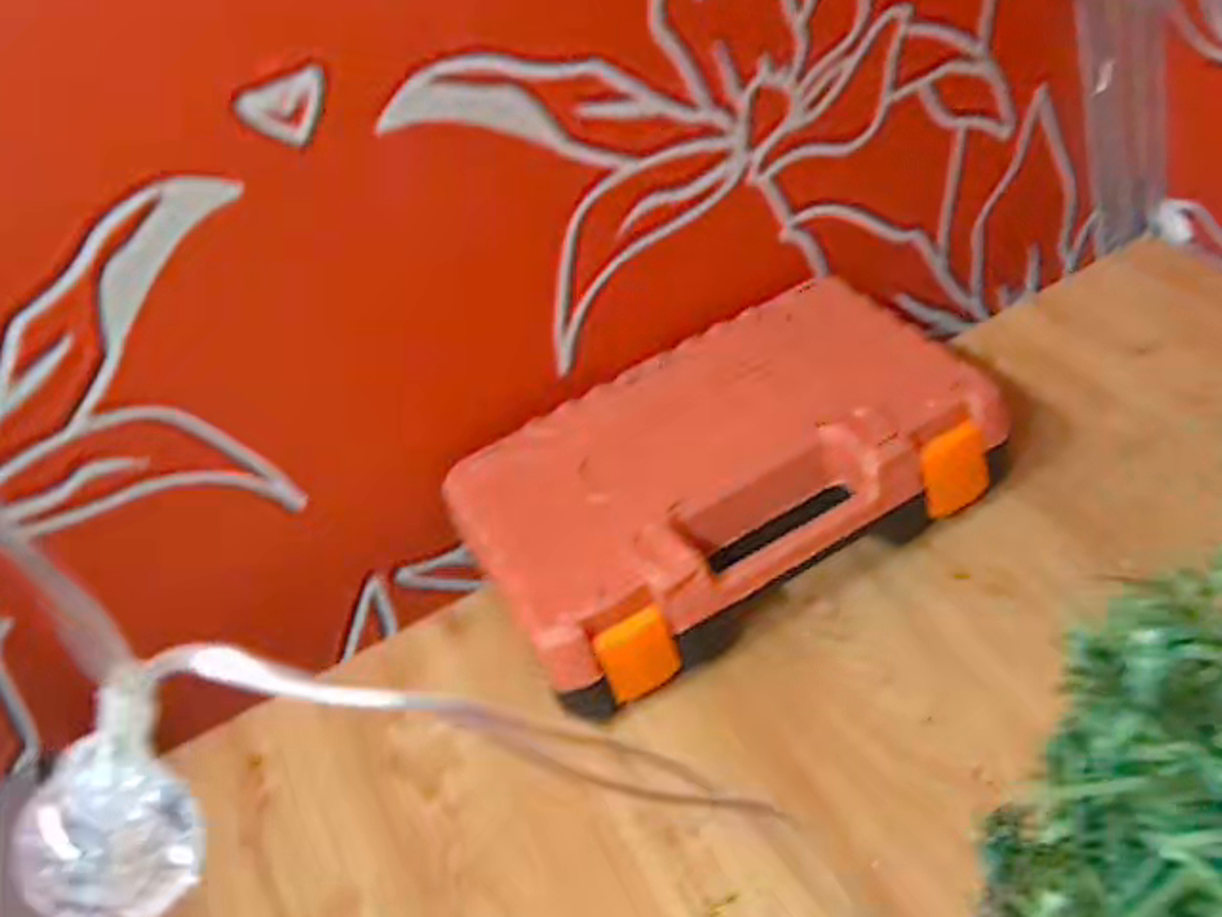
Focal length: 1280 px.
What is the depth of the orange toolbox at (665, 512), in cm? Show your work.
Physical span ≈ 26.5 cm
Opposite edges: (508, 605), (945, 347)
Apparent span = √((945 - 508)² + (605 - 347)²) = 507 px
Distance = focal length · physical span / apparent span = 1280 · 26.5 / 507 = 66.9 cm
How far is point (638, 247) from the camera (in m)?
0.741
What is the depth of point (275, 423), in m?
0.687
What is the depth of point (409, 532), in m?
0.751
